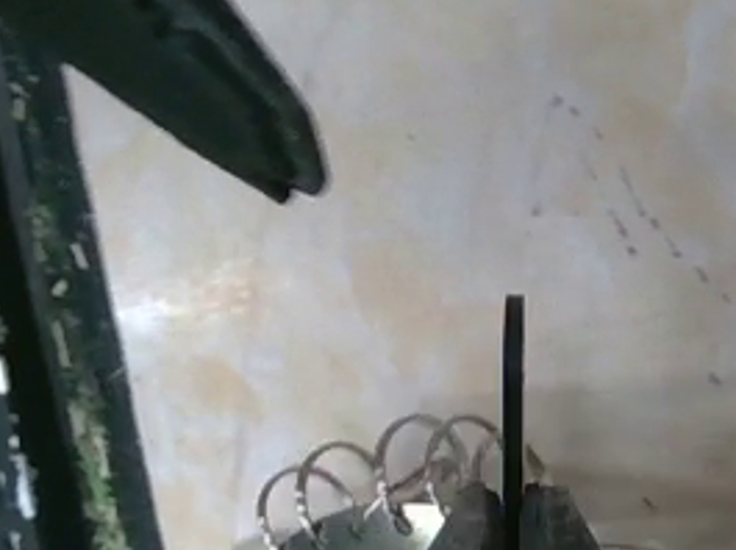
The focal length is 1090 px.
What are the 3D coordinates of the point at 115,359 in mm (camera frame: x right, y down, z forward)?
(-65, 23, 299)

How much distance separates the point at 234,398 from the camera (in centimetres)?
26.3

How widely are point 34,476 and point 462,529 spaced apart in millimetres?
212

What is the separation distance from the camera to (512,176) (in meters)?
0.217

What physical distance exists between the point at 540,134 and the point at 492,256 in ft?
0.087

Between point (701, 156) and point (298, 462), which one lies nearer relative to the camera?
point (701, 156)

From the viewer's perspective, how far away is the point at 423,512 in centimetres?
23.2

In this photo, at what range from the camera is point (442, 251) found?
8.96 inches

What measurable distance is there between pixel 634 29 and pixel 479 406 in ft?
0.268

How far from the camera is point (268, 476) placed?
26.0 cm

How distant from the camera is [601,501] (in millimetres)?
212

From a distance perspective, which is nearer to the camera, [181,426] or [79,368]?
[181,426]

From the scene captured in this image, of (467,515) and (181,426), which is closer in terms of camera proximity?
(467,515)

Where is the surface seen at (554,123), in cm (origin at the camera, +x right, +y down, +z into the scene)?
(3.6, -2.9, 21.1)

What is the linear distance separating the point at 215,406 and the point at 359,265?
0.055 m

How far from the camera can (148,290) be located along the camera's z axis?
10.81 inches

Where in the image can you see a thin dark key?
(515, 351)

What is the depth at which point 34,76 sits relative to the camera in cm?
30.3
